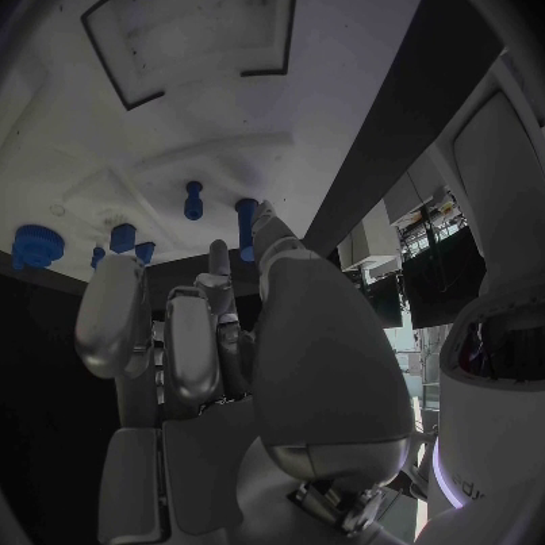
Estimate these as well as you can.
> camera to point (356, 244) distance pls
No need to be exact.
1.54 meters.
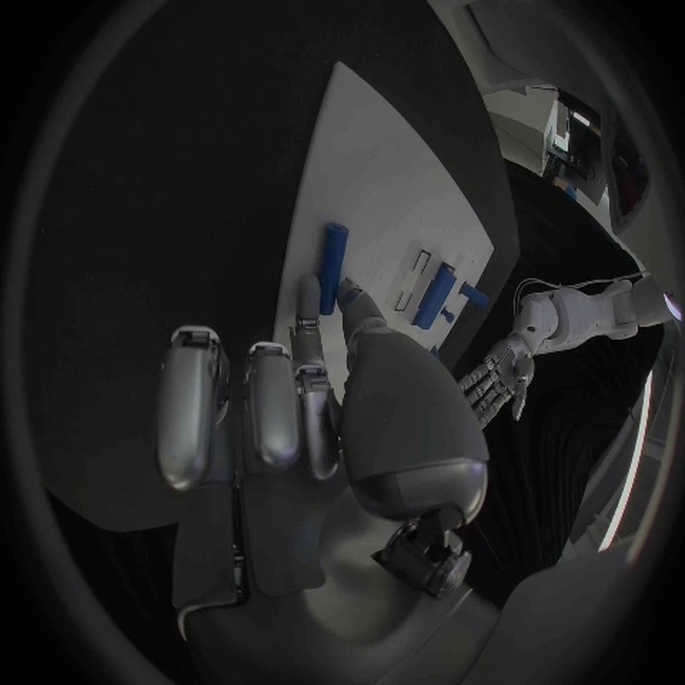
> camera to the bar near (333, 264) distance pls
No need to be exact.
0.11 meters.
